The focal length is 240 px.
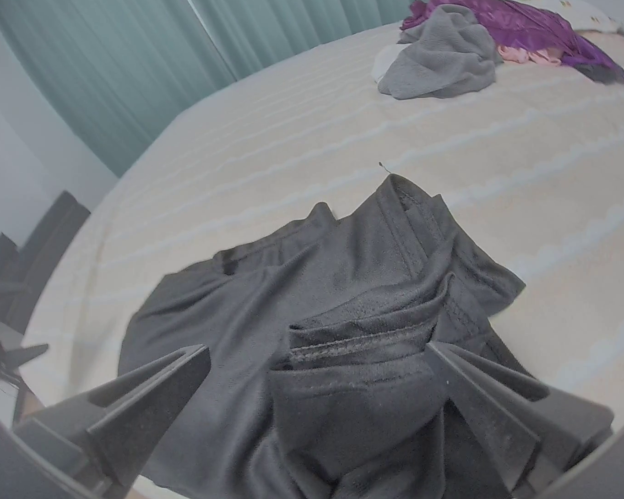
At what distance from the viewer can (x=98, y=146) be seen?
5.280 feet

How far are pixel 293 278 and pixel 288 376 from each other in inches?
2.89

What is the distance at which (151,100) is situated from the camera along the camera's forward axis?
135.0 cm

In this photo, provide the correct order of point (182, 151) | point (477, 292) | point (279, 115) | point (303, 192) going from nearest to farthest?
point (477, 292), point (303, 192), point (279, 115), point (182, 151)

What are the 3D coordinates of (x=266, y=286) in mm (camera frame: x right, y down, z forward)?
(-36, 29, 183)

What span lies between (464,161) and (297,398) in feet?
0.795

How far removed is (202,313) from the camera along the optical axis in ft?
0.606

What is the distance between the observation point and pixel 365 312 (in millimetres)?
137

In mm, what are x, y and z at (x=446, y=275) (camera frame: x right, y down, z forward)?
(83, 17, 135)

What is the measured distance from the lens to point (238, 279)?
0.646 feet

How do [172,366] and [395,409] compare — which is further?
[395,409]

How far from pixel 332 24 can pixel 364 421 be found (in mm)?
1655

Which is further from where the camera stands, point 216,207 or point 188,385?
point 216,207

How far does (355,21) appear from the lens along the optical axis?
1001mm

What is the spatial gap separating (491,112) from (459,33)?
14.1 cm

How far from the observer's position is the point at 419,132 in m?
0.248

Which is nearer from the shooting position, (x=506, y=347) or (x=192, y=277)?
(x=506, y=347)

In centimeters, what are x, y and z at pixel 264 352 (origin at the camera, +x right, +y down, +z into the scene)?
(-3.1, 6.9, 15.0)

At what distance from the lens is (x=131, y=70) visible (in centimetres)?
113.7

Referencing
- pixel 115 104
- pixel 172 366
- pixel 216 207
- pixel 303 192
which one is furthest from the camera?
pixel 115 104

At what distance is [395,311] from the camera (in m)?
0.128

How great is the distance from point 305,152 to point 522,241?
27.0 cm

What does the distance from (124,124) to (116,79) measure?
0.393m
